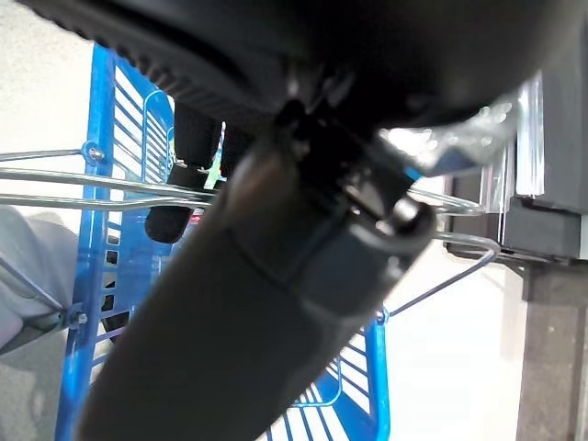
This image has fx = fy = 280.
(1) From the viewpoint of this shot, is point (582, 51) under 30 centimeters away?
[a] No [b] Yes
Solution: a
(2) i need the depth for point (532, 369)
[a] 38 centimeters [b] 76 centimeters [c] 304 centimeters [d] 152 centimeters
Solution: b
(3) Work out how far point (473, 271) is from the camera's viewpoint.
[a] 70 centimeters [b] 140 centimeters
Solution: a
(4) What's the range from the camera to point (50, 86)?
[a] 26 centimeters [b] 60 centimeters [c] 40 centimeters
Solution: c
(5) What's the length of the vector from point (519, 268) to point (473, 271)?
[a] 21 centimeters [b] 7 centimeters [c] 12 centimeters [d] 4 centimeters
Solution: a
(6) Answer this for the image: point (519, 268) closer to the camera than point (69, 69)?
[a] No [b] Yes
Solution: a
